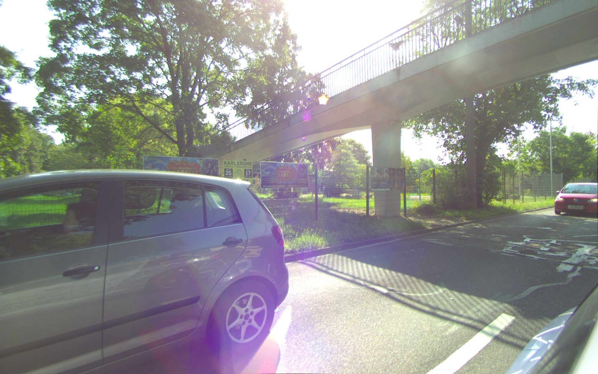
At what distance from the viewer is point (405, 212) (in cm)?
1306

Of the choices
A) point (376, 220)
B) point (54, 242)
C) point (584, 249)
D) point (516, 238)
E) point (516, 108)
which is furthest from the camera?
point (516, 108)

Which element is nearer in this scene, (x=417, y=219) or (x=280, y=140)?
(x=417, y=219)

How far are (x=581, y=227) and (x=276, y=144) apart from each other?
13.6 meters

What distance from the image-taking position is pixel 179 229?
3857 mm

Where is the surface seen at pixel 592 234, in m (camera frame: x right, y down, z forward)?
(8.29, 1.36, 8.61)

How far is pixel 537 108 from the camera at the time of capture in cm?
1359

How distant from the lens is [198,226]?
11.4ft

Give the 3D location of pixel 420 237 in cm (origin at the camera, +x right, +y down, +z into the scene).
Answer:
(337, 139, 828)

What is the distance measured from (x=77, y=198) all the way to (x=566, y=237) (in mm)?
10511

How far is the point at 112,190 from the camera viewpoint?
2278mm

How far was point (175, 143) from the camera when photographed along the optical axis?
16134mm

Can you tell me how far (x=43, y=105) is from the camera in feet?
47.0

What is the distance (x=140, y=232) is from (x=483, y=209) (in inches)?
567

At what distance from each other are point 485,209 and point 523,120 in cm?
409

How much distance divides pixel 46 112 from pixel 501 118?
21.1 meters

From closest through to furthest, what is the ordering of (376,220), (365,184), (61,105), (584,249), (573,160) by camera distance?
(584,249)
(376,220)
(365,184)
(61,105)
(573,160)

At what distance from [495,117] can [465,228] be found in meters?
8.58

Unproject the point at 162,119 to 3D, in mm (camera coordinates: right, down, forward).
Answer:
(-7628, -3536, 17811)

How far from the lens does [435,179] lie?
14371 mm

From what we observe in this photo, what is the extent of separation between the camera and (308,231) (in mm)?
8043

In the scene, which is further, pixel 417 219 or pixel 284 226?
pixel 417 219

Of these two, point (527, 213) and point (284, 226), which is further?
point (527, 213)
